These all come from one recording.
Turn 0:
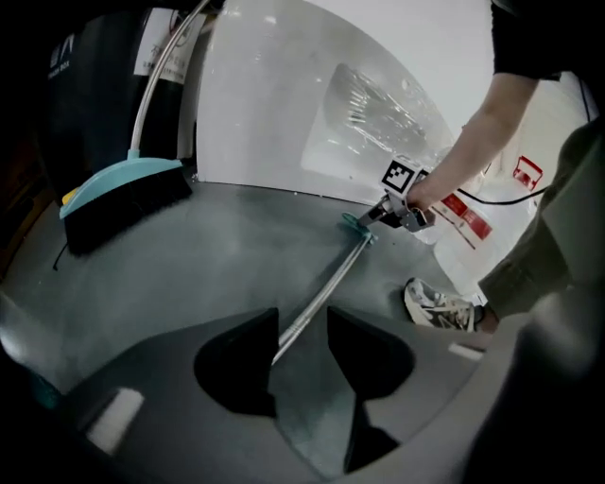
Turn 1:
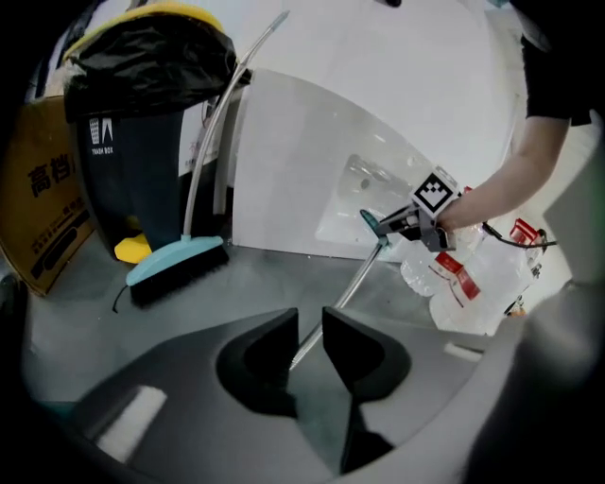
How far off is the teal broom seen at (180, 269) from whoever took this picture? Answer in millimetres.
It's about 286 millimetres away.

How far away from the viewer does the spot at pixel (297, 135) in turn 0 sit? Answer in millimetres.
Somewhere near 322 millimetres.

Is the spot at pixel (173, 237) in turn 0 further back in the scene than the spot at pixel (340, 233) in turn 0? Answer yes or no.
no

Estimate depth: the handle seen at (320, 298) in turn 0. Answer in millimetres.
Its depth is about 220 millimetres.

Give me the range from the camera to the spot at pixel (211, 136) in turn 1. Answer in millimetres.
Estimated at 224 millimetres.

